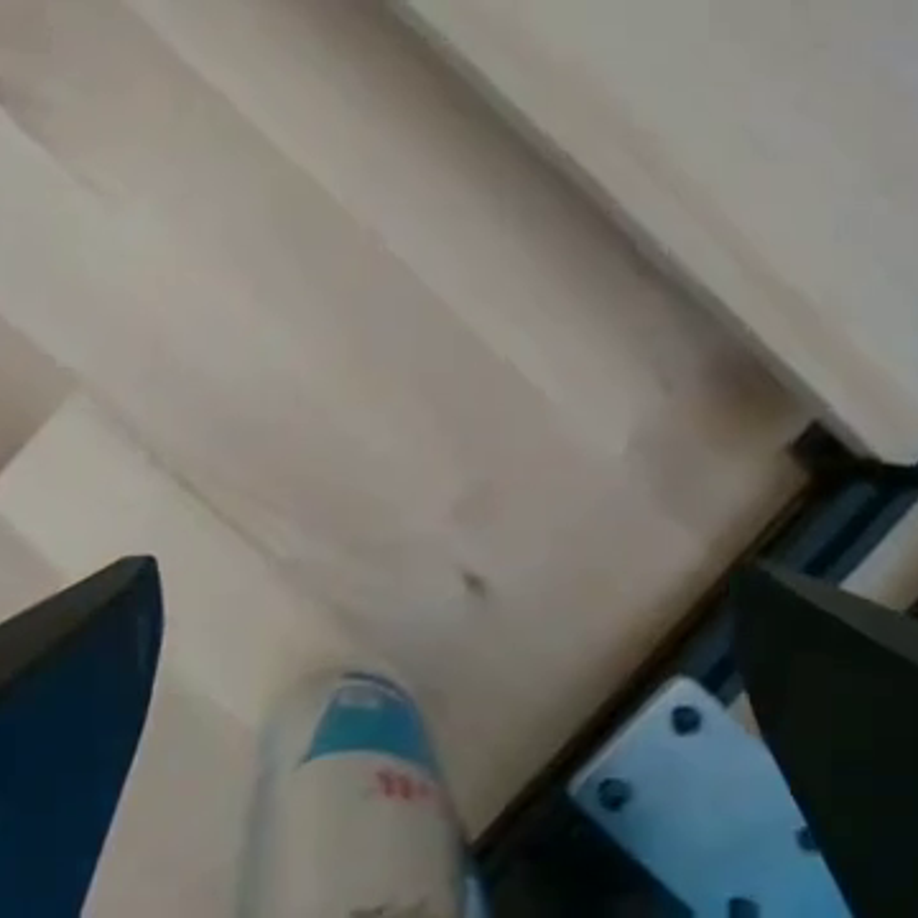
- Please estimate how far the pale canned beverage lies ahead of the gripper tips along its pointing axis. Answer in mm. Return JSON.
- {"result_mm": 30}
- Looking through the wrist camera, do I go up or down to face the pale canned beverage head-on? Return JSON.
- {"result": "down"}
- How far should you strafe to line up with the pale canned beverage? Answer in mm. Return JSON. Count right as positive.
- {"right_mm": -15}
